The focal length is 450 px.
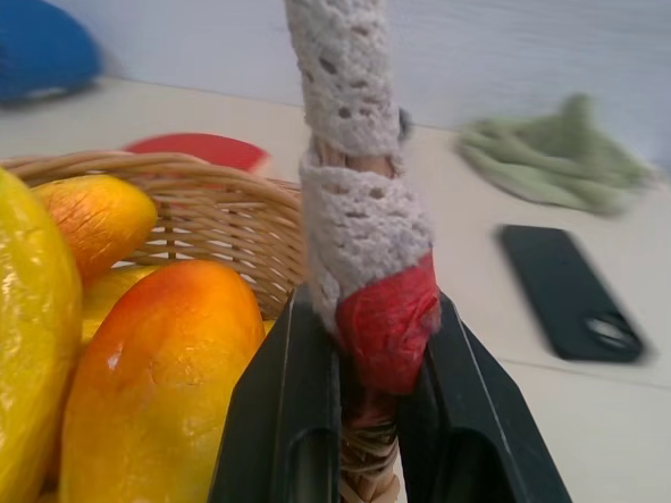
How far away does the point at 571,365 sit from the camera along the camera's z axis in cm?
29.1

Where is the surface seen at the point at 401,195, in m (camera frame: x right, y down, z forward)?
(0.009, -0.008, 0.061)

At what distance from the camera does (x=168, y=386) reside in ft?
0.381

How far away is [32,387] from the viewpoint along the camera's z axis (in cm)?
12.0

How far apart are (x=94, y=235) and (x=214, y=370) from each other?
0.075 metres

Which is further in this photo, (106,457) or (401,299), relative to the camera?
(106,457)

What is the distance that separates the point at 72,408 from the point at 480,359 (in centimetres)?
11.2

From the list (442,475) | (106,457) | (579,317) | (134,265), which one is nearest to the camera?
(442,475)

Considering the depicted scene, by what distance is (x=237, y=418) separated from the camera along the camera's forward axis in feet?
0.196

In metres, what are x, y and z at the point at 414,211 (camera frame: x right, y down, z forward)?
(0.011, -0.006, 0.062)

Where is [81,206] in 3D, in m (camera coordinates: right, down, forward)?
(-0.092, -0.016, 0.160)

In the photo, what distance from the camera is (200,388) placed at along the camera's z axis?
0.114 m

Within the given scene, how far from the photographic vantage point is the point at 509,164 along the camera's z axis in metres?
0.486

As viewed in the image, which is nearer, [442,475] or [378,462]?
[442,475]

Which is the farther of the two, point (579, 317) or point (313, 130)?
point (579, 317)

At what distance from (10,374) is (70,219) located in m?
0.057

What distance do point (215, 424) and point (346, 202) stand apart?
0.072 metres

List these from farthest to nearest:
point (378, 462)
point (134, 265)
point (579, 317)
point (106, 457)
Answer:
point (579, 317), point (134, 265), point (106, 457), point (378, 462)

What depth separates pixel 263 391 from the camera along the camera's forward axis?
60mm

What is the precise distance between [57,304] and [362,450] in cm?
9.6

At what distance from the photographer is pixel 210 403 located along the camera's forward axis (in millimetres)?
109

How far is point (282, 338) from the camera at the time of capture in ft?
0.217

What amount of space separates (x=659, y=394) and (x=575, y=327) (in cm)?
6.0
